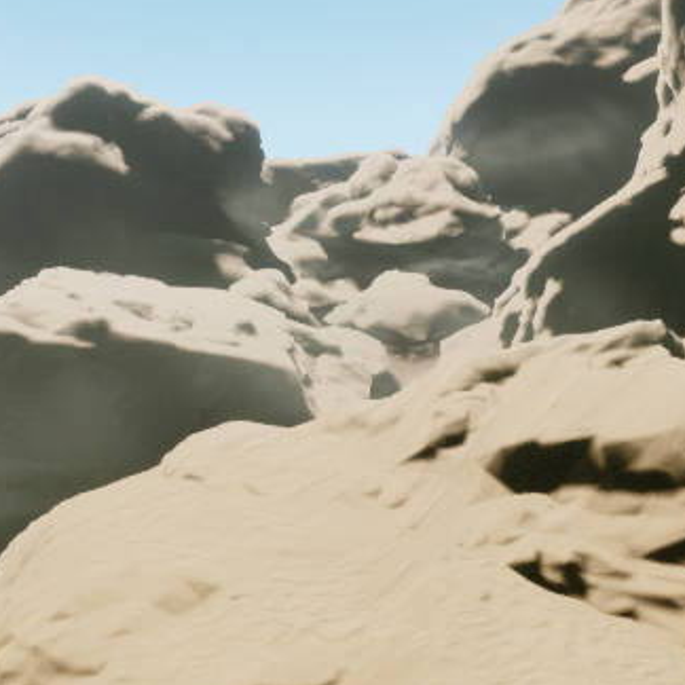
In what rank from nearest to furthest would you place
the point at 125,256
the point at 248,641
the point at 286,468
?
the point at 248,641 < the point at 286,468 < the point at 125,256

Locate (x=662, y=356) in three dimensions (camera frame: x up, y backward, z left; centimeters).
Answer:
(-27, -2097, -870)

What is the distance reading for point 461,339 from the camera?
2804 inches

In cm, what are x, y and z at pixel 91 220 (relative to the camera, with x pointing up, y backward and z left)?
(1428, -7468, 2957)

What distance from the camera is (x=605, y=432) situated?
55.0ft

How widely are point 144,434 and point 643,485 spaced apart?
1409 inches

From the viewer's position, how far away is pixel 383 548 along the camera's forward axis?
55.7 ft

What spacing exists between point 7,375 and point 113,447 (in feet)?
30.0

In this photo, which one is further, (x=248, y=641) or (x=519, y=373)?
(x=519, y=373)

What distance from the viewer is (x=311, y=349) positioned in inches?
2576

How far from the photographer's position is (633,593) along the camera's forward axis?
14591 millimetres

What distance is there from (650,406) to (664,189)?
36.2 meters

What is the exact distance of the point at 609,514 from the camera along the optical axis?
15967mm

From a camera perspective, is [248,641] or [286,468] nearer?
[248,641]

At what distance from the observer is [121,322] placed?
4677 cm

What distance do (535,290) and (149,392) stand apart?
94.3ft

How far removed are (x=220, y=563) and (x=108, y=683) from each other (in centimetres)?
388

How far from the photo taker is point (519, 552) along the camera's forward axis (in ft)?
51.7

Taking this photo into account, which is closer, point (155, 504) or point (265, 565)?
point (265, 565)

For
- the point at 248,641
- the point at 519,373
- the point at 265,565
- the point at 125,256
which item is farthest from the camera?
the point at 125,256

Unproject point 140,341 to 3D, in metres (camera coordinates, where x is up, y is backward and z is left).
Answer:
(0.11, -45.80, 14.33)

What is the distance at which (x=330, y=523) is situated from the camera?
17804 mm

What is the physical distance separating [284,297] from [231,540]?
186ft
